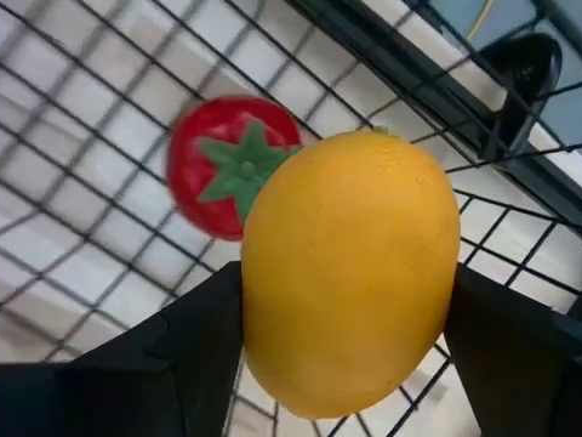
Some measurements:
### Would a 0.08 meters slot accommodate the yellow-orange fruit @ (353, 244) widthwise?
yes

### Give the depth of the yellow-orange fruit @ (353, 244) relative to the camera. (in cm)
8.1 centimeters

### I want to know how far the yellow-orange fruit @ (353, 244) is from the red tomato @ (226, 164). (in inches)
3.9 inches

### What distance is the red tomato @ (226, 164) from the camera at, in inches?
6.5 inches

